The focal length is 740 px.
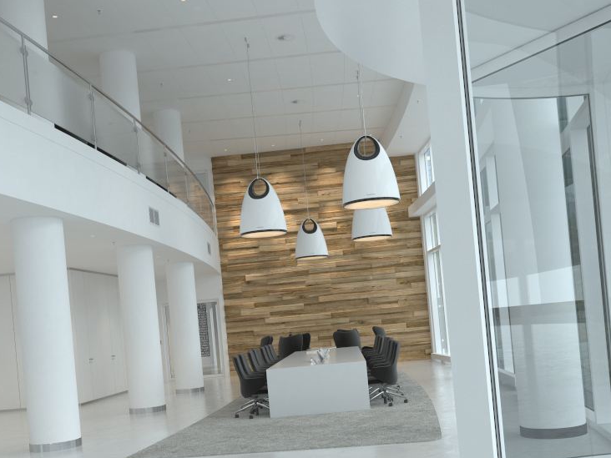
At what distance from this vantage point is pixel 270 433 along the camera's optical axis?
921 cm

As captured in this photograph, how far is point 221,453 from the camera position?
8.05 m

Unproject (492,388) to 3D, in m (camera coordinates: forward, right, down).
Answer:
(2.61, 0.67, 0.57)

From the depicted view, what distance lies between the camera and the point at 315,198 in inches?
891

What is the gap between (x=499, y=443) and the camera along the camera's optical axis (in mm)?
2574

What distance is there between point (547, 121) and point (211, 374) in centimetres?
2079

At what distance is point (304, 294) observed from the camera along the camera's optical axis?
22.3 meters

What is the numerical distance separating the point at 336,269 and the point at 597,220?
2002 centimetres

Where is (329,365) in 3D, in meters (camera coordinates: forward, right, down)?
(10.88, 0.35, 2.04)

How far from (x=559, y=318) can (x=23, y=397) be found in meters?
16.1

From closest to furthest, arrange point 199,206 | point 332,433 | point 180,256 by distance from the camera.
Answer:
point 332,433, point 180,256, point 199,206

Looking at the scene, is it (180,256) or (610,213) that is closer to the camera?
(610,213)

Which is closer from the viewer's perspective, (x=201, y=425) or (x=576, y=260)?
(x=576, y=260)

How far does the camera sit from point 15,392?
54.0 ft

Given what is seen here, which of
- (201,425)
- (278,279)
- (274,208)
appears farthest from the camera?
(278,279)

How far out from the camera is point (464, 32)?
276 cm

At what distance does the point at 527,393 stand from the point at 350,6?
2.64 m

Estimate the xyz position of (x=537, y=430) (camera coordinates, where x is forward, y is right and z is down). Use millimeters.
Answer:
(2458, 794, 689)

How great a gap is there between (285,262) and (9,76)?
1401 centimetres

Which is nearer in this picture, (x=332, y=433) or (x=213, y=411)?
(x=332, y=433)

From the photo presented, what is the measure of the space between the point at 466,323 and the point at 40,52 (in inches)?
359

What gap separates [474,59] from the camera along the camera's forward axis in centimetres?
272

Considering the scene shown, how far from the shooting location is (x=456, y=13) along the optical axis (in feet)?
9.12
